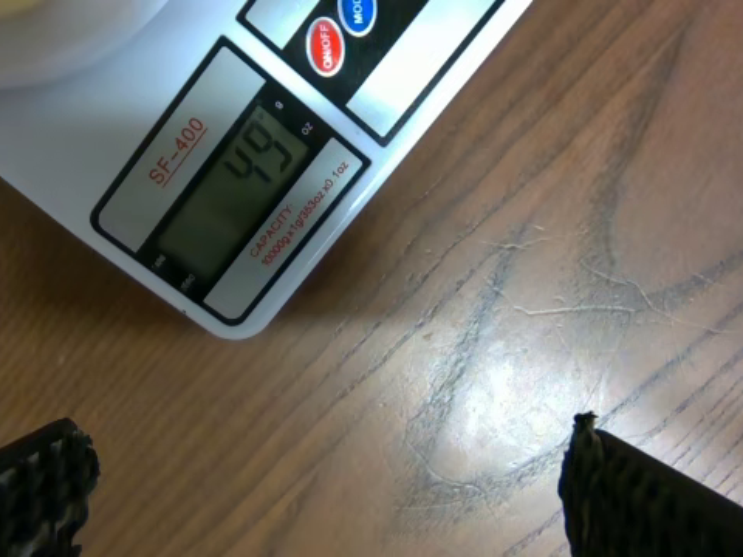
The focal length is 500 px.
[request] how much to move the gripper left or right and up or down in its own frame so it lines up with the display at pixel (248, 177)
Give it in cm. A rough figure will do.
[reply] left: 2 cm, up: 3 cm
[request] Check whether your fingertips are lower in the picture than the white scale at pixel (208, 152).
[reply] yes
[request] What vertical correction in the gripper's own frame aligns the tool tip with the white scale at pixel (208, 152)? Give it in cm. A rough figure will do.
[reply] up: 4 cm
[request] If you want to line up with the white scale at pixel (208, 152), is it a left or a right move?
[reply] left
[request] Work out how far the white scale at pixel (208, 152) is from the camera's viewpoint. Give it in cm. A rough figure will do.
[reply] 15 cm
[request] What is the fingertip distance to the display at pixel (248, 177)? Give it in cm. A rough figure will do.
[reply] 9 cm
